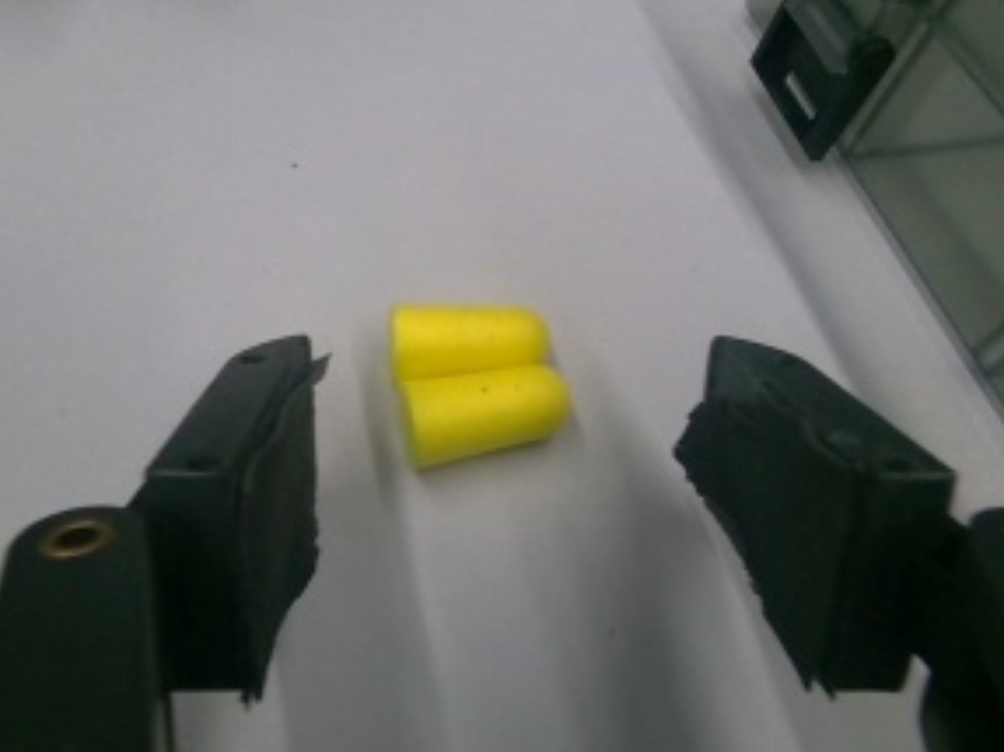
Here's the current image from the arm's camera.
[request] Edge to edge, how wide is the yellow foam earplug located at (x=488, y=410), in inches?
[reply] 0.4in
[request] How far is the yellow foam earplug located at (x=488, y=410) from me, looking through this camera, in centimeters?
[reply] 10.6cm
